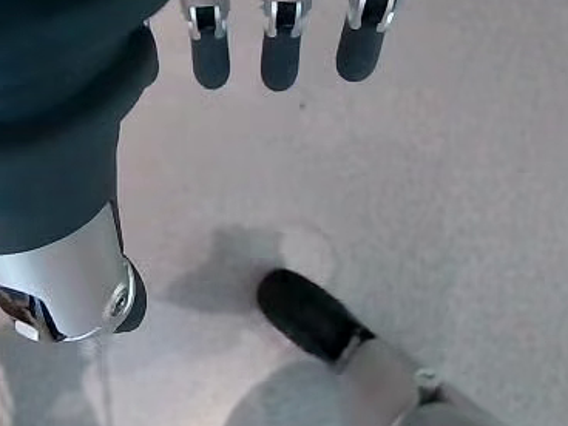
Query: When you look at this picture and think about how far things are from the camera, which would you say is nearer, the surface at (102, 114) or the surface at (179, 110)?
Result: The surface at (102, 114).
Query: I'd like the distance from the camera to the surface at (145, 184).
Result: 601 mm.
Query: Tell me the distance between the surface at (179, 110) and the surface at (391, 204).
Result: 296 mm.
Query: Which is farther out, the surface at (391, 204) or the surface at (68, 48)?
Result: The surface at (391, 204).
